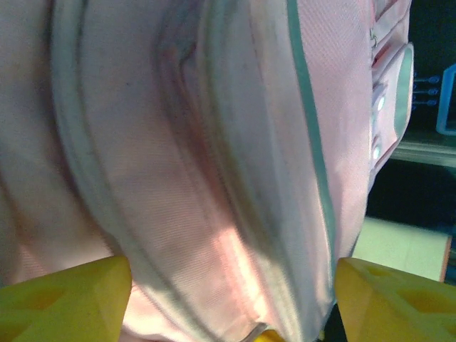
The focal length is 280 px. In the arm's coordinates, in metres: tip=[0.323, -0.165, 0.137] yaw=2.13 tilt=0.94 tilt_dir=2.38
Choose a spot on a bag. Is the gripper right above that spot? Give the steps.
Bag: at (165, 170)
Spot straight below the gripper: (177, 247)
Error right in the image ~ 0.000 m
Error up in the image ~ 0.031 m
Image right, in the arm's axes = (cos(yaw), sin(yaw)) = (cos(2.13), sin(2.13)) = (-0.531, 0.848)
Image up, in the arm's axes = (-sin(yaw), cos(yaw)) = (-0.848, -0.531)
Move = error right * image right + error up * image up = 0.000 * (-0.531, 0.848) + 0.031 * (-0.848, -0.531) = (-0.026, -0.016) m
New position = tip + move = (0.323, -0.165) + (-0.026, -0.016) = (0.297, -0.181) m
Length of the move = sqrt((-0.026)**2 + (-0.016)**2) = 0.031 m
Lined up (within 0.02 m)? 0.031 >= 0.02, so no
